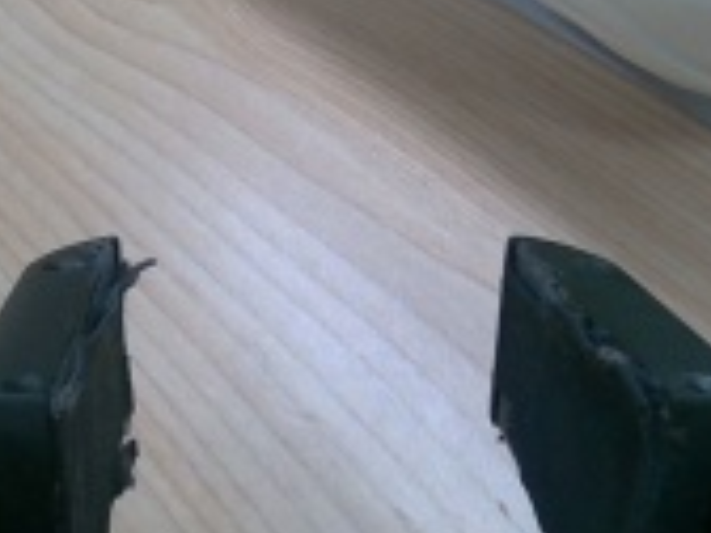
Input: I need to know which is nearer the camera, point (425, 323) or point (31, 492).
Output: Point (31, 492).
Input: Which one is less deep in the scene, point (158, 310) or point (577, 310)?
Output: Point (577, 310).
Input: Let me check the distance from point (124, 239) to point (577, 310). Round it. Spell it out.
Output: Thirteen centimetres.
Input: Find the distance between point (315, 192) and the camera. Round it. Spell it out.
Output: Twenty centimetres.
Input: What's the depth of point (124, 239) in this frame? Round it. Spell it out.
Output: Twenty centimetres.
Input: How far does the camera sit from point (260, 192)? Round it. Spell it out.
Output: Twenty centimetres.
